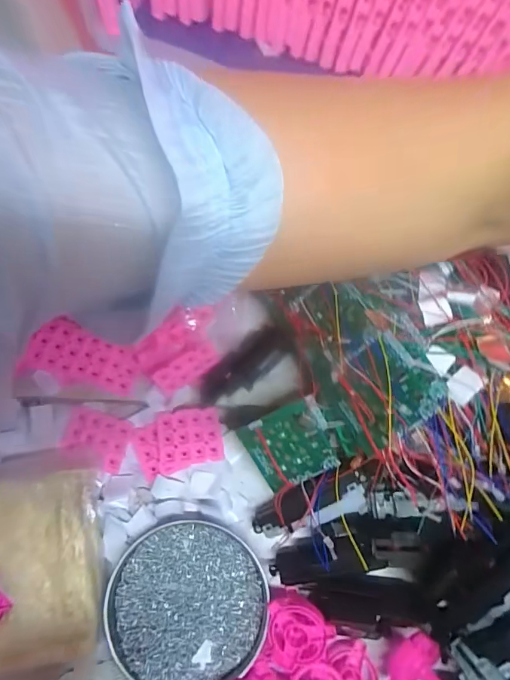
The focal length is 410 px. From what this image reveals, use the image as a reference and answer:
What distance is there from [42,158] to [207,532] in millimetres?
331

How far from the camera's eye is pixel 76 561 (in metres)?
0.34

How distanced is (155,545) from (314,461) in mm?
163

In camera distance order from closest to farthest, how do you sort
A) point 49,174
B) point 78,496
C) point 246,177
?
1. point 49,174
2. point 246,177
3. point 78,496

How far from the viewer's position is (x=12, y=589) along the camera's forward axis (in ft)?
1.07

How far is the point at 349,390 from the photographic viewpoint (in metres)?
0.34

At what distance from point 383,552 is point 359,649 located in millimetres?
101

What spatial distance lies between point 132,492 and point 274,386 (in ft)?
0.54

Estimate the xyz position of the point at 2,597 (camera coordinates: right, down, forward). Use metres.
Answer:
(-0.214, 0.218, 0.325)

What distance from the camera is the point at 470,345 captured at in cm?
32.3

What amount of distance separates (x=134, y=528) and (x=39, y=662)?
116mm

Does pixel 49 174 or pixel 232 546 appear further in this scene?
pixel 232 546

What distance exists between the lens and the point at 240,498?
37.6 centimetres

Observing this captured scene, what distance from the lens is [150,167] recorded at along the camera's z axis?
0.14m

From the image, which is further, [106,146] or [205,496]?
[205,496]

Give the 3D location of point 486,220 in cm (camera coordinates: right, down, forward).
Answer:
(10.6, -5.4, 19.3)

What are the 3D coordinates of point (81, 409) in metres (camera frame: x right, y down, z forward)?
(-0.168, 0.069, 0.385)

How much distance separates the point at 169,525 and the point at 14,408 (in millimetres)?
186

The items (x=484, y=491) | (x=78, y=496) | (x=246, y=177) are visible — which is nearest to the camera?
(x=246, y=177)

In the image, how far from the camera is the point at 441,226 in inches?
7.45

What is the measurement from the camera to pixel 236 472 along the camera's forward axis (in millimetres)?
382

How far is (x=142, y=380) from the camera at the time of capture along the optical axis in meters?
0.39

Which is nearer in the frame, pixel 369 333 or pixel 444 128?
pixel 444 128
